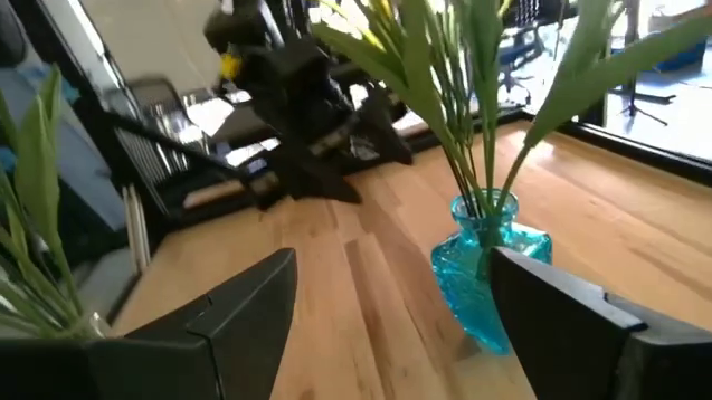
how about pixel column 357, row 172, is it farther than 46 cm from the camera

yes

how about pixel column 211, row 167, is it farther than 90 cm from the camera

no

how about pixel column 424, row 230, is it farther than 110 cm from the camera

no

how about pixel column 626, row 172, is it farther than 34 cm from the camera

yes

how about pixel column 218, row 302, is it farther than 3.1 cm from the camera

yes

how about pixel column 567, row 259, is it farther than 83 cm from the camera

no

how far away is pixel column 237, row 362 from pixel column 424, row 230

41.6 cm

